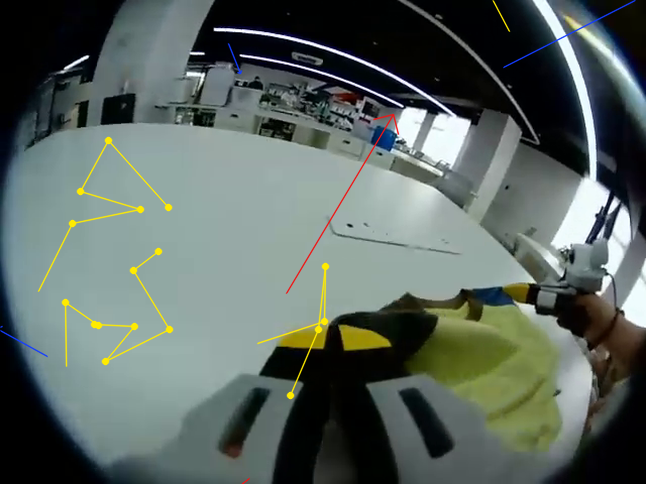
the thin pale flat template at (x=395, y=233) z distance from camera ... 359 millimetres
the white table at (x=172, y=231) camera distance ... 185 millimetres
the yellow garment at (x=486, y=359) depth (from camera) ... 126 millimetres
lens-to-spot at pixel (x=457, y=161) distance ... 4344 millimetres
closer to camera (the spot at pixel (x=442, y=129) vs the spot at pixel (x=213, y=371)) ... the spot at pixel (x=213, y=371)
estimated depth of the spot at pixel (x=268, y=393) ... 54 millimetres
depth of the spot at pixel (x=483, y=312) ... 207 millimetres
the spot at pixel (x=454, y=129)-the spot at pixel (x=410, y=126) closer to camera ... the spot at pixel (x=454, y=129)
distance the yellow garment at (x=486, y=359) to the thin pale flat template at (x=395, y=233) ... 260 millimetres
